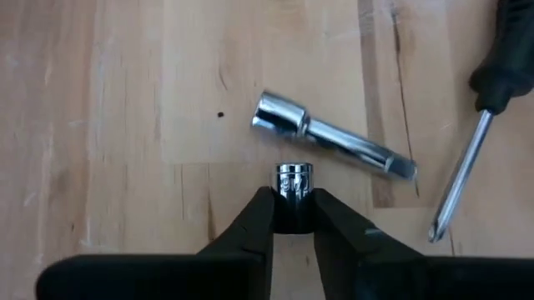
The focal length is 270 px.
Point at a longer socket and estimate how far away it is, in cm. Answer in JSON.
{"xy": [280, 116], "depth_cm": 10.2}
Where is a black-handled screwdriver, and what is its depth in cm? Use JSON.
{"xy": [501, 82], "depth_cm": 11.1}
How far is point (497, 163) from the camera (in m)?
0.12
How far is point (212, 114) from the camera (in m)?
0.12
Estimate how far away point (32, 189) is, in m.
0.11
